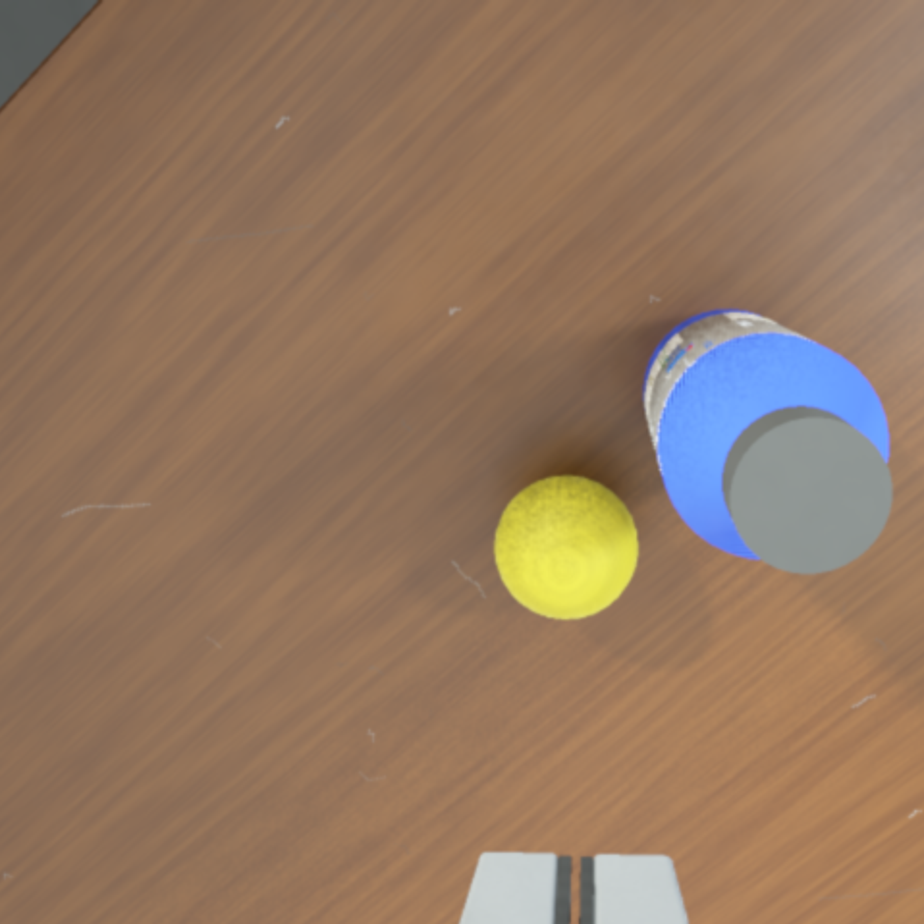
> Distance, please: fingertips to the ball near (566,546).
0.149 metres
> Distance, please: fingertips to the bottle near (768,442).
0.087 metres
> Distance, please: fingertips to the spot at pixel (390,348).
0.206 metres
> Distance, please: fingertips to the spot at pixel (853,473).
0.092 metres
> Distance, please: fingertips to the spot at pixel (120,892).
0.292 metres
